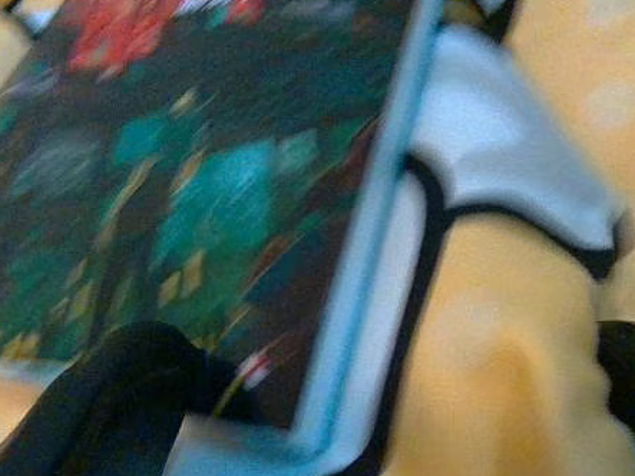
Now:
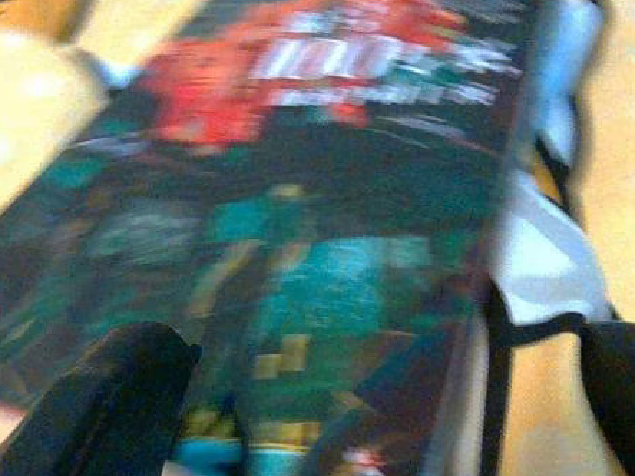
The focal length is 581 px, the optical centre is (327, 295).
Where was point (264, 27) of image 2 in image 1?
out of view
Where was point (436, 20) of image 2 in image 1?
out of view
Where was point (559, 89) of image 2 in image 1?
out of view
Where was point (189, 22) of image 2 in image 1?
out of view
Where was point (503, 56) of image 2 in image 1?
out of view
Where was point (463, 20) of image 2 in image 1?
out of view
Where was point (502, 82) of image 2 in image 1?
out of view
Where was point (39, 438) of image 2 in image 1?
on the gripper
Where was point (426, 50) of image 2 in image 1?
out of view
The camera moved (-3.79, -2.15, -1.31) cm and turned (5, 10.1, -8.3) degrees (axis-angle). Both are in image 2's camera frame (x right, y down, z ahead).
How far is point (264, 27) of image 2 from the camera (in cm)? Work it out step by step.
Match in image 1: out of view, so can't triangulate
Depth ≈ 19.7 cm
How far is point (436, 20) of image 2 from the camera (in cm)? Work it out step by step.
Match in image 1: out of view, so can't triangulate
Depth ≈ 17.3 cm
